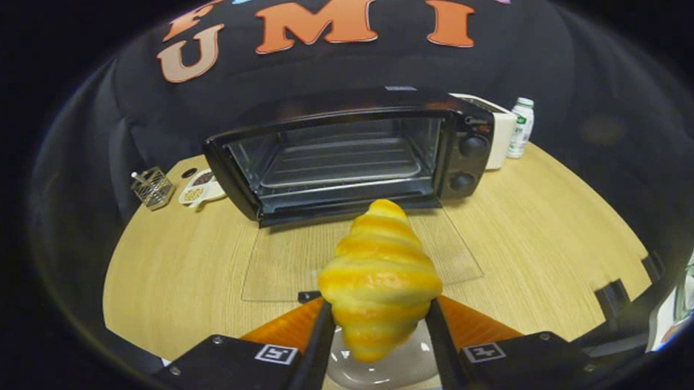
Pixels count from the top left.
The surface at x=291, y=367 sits 6.0cm from the camera.
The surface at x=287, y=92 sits 78.1cm from the camera.
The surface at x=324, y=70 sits 73.3cm from the camera.
